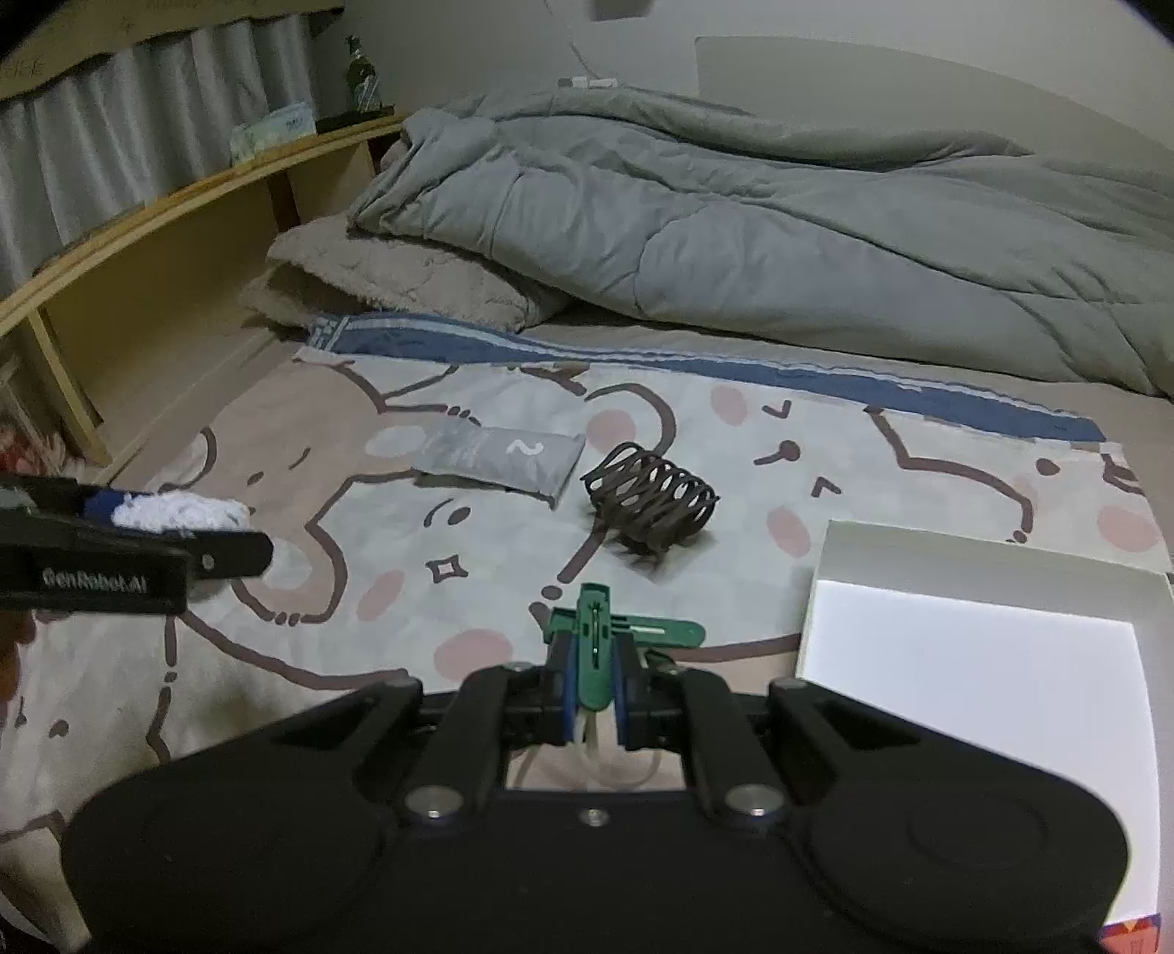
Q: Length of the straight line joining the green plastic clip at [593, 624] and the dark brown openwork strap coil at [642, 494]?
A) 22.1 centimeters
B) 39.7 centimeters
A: A)
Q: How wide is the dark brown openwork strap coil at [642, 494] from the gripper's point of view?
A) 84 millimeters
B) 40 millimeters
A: A)
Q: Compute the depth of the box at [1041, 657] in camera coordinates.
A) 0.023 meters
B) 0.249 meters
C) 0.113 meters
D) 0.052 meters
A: B)
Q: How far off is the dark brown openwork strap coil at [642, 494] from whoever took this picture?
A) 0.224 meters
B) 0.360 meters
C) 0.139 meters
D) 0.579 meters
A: B)
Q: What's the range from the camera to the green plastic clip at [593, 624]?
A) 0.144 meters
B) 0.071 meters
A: A)
